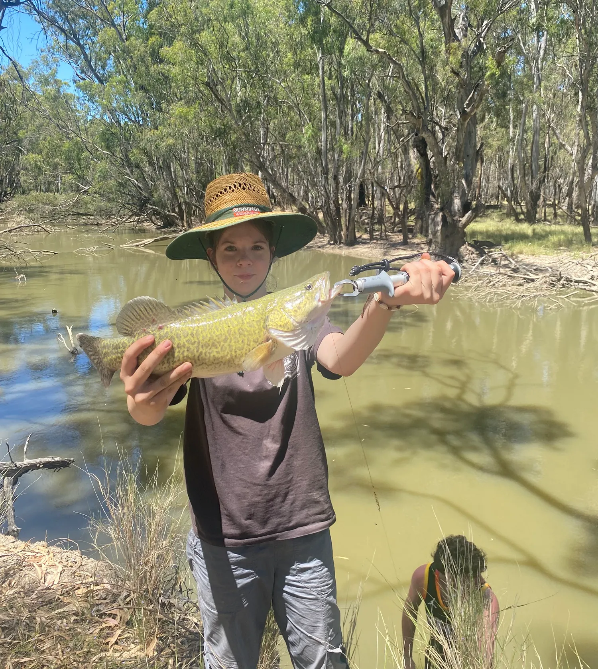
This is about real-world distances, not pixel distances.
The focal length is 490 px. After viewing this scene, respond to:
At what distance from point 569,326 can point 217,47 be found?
56.4 ft

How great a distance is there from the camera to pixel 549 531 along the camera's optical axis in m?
4.63

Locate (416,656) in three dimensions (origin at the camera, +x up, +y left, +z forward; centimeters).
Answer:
(-206, -75, 315)

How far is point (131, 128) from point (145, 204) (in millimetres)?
5079

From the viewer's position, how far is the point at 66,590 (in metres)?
2.89

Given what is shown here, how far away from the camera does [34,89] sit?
1548 inches

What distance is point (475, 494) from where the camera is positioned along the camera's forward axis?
5.15 m

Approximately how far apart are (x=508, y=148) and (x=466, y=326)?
33121mm

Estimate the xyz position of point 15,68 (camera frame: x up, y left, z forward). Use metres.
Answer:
(7.54, 8.02, 13.98)

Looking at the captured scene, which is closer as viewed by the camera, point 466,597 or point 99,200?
point 466,597

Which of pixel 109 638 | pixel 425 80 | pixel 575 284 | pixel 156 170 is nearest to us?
pixel 109 638

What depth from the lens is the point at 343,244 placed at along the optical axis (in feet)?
77.8

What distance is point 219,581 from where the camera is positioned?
1.94 m

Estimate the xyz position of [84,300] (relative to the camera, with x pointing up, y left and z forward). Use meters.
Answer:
(0.93, 5.94, 13.67)

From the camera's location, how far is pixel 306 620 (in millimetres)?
1931

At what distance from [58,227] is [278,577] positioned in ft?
121

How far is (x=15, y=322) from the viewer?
37.6 ft

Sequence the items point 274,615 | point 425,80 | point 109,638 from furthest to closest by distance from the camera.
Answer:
point 425,80, point 109,638, point 274,615

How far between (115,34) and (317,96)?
14731mm

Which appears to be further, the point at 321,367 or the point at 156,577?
the point at 156,577

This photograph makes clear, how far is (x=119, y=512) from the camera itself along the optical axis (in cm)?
317

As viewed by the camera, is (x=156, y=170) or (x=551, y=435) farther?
(x=156, y=170)

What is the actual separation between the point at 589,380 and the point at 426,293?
735cm
